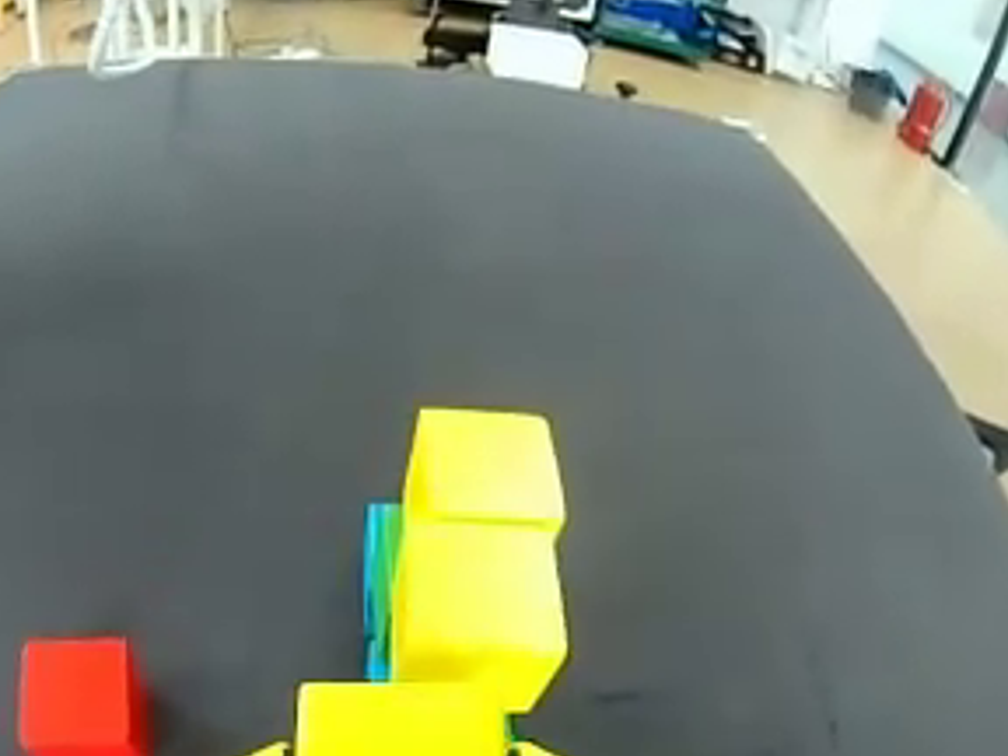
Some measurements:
The way the end yellow cube seen at (481, 467) must go, vertically in the frame, to land at the small red cube seen at (82, 719) is down.
Which way the small red cube seen at (82, 719) moves to reach the end yellow cube seen at (481, 467), left or right in the image: right.
